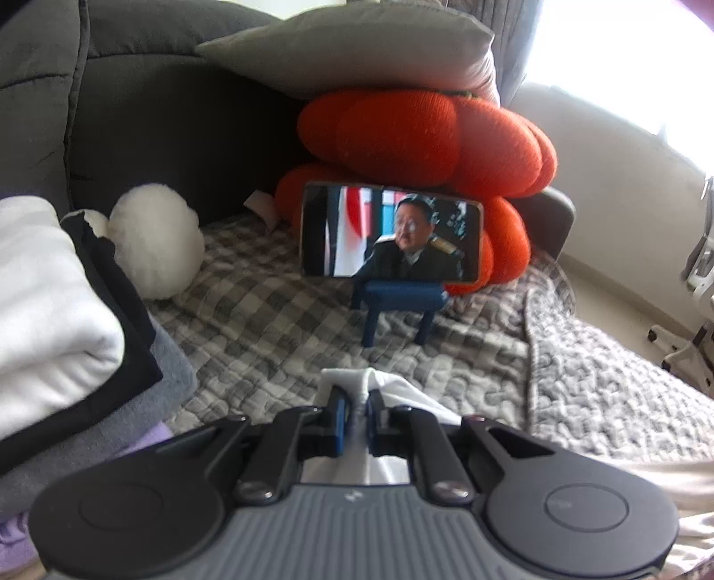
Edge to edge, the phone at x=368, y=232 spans 7.9 cm.
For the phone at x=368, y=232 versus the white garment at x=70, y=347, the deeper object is the phone.
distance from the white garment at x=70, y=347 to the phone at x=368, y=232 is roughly 22.2 cm
